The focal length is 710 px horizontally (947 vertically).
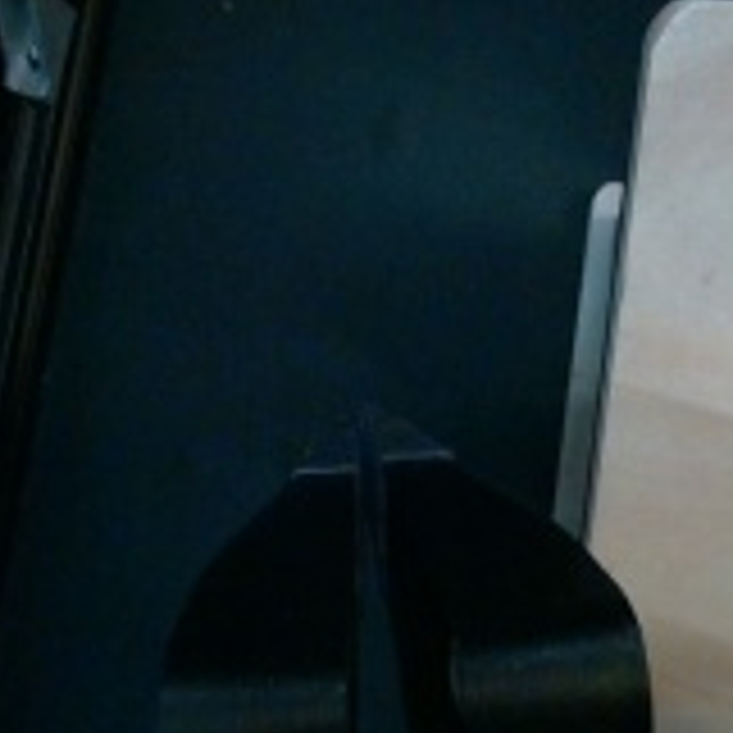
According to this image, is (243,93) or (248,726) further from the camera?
(243,93)

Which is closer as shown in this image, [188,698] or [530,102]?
[188,698]

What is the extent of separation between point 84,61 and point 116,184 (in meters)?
0.044

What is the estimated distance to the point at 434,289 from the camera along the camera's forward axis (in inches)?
11.38

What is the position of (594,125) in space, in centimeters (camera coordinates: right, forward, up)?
(9.1, 28.3, 7.2)

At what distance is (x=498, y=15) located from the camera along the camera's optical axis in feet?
0.950

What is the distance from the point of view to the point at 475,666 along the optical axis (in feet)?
0.241

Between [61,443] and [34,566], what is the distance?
0.043m

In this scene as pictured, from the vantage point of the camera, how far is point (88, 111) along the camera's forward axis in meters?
0.317

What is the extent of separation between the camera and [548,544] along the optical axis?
0.291ft

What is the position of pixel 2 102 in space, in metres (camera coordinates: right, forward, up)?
(-0.158, 0.299, 0.086)

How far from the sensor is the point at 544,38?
0.286 metres

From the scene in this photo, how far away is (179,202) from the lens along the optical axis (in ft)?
1.017

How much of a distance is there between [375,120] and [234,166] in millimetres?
63

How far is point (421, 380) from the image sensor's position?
289 mm

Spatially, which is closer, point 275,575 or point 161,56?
point 275,575

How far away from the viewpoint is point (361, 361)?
0.293 m

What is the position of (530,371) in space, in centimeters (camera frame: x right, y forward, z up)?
(6.4, 28.2, -0.1)

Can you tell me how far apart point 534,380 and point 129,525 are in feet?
0.580

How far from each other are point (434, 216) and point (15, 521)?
21.1 cm
